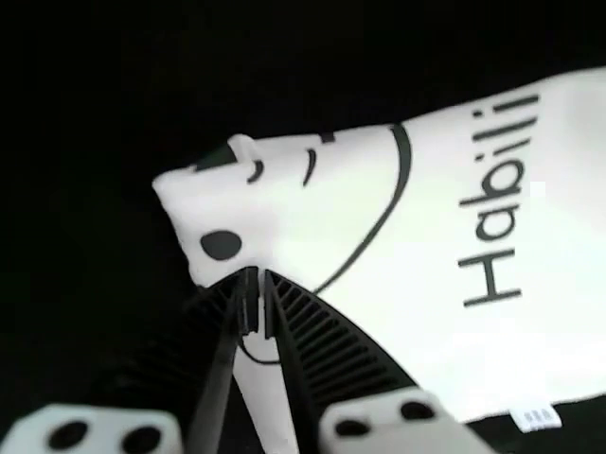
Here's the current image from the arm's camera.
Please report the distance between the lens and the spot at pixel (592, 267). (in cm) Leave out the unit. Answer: 13.7
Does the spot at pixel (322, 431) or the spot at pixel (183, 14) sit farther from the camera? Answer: spot at pixel (183, 14)
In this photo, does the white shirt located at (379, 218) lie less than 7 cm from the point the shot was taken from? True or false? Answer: False.
